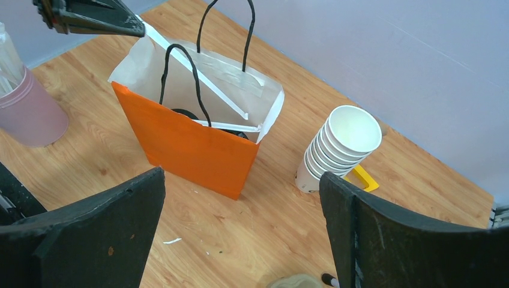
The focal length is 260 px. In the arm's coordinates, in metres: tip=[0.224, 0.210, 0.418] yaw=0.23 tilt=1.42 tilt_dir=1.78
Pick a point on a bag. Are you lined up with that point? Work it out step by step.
Bag: pixel (200, 147)
Where the gripper would land if lowered vertically: (216, 258)
Error right in the image ≈ -0.040 m
Error up in the image ≈ 0.128 m
Image right, in the arm's axes = (cos(yaw), sin(yaw)) = (cos(0.23), sin(0.23)) = (0.974, 0.228)
Image up, in the arm's axes = (-sin(yaw), cos(yaw)) = (-0.228, 0.974)
Move = error right × image right + error up × image up = -0.040 × (0.974, 0.228) + 0.128 × (-0.228, 0.974) = (-0.068, 0.116) m
Goal = tip + move = (0.224, 0.210) + (-0.068, 0.116) = (0.156, 0.326) m
Length of the move = √((-0.068)² + 0.116²) = 0.134 m
Lined up (within 0.02 m)? 0.134 ≥ 0.02, so no
